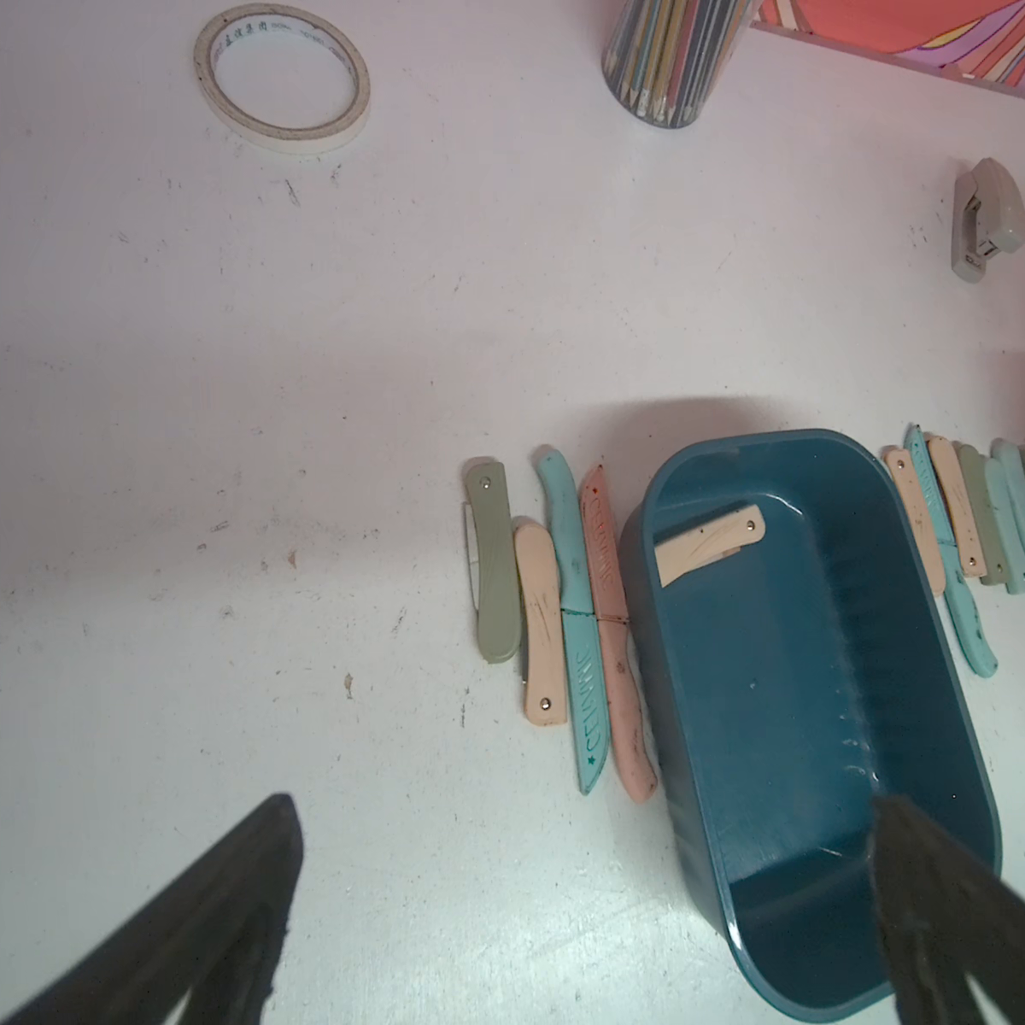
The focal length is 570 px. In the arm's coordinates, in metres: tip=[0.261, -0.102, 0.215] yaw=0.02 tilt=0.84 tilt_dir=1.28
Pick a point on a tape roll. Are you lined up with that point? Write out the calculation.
Tape roll: pixel (338, 130)
Going straight down, the gripper lands at: (439, 749)
Gap right in the picture ≈ -0.082 m
Gap up in the picture ≈ 0.316 m
Picture right, in the arm's axes = (cos(yaw), sin(yaw)) = (cos(0.02), sin(0.02)) = (1.000, 0.020)
Picture up, in the arm's axes = (-sin(yaw), cos(yaw)) = (-0.020, 1.000)
Move = gap right · picture right + gap up · picture up = -0.082 · (1.000, 0.020) + 0.316 · (-0.020, 1.000) = (-0.088, 0.314) m
New position = tip + move = (0.261, -0.102) + (-0.088, 0.314) = (0.173, 0.212) m
Distance to move = √((-0.088)² + 0.314²) = 0.326 m
Lined up (within 0.02 m)? 0.326 ≥ 0.02, so no
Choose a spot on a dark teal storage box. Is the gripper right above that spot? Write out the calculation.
Dark teal storage box: pixel (793, 649)
Going straight down, the gripper lands at: (439, 749)
Gap right in the picture ≈ 0.204 m
Gap up in the picture ≈ 0.048 m
Picture right, in the arm's axes = (cos(yaw), sin(yaw)) = (cos(0.02), sin(0.02)) = (1.000, 0.020)
Picture up, in the arm's axes = (-sin(yaw), cos(yaw)) = (-0.020, 1.000)
Move = gap right · picture right + gap up · picture up = 0.204 · (1.000, 0.020) + 0.048 · (-0.020, 1.000) = (0.203, 0.052) m
New position = tip + move = (0.261, -0.102) + (0.203, 0.052) = (0.464, -0.050) m
Distance to move = √(0.203² + 0.052²) = 0.210 m
Lined up (within 0.02 m)? 0.210 ≥ 0.02, so no
